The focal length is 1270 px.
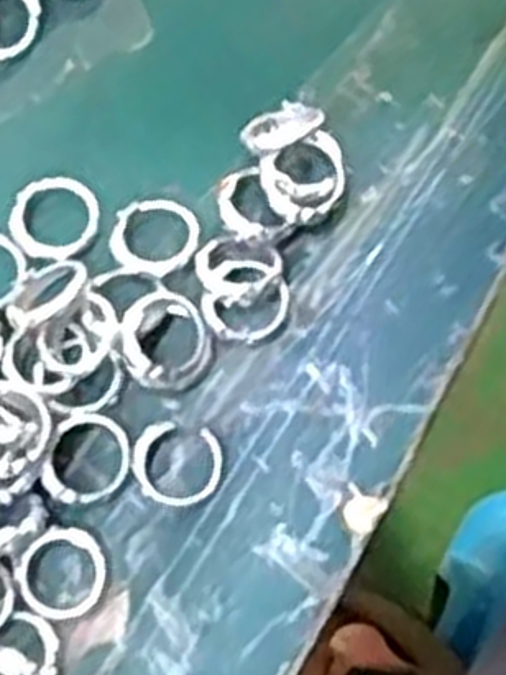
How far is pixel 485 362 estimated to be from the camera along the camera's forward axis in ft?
3.308

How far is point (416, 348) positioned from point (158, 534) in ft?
0.255

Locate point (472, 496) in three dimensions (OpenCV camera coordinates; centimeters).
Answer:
(17.6, 12.8, 101.2)

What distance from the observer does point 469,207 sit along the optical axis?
0.321 m

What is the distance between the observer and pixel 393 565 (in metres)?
1.000

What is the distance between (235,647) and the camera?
1.022 feet

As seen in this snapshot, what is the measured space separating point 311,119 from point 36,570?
5.10 inches

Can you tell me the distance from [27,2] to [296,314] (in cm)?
11.1

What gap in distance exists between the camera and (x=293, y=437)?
1.038 feet

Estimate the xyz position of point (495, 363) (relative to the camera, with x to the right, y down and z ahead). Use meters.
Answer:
(0.195, 0.021, 1.010)

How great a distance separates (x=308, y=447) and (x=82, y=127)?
10.3cm

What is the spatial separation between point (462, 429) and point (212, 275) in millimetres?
729

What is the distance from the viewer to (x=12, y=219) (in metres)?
0.331

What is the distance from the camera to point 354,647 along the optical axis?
809 mm

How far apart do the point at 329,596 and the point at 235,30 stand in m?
0.149

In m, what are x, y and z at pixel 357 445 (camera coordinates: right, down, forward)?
(0.026, 0.027, 0.315)

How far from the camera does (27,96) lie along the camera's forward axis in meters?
0.340

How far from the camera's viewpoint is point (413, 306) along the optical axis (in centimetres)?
31.9
